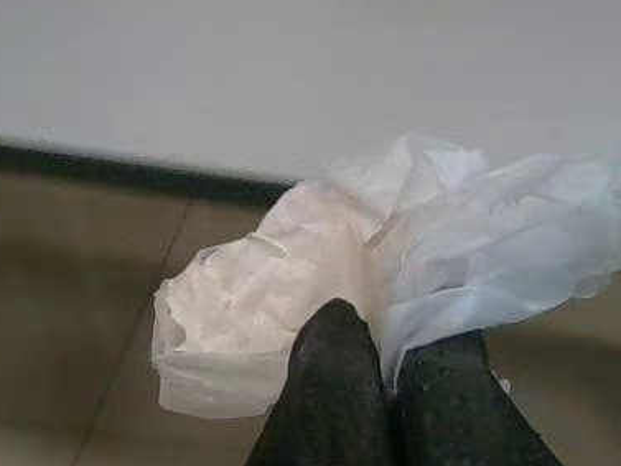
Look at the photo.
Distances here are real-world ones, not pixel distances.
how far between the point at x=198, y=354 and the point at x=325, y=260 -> About 3 cm.
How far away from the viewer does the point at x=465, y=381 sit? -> About 7 cm.
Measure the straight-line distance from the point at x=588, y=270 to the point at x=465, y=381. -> About 4 cm.
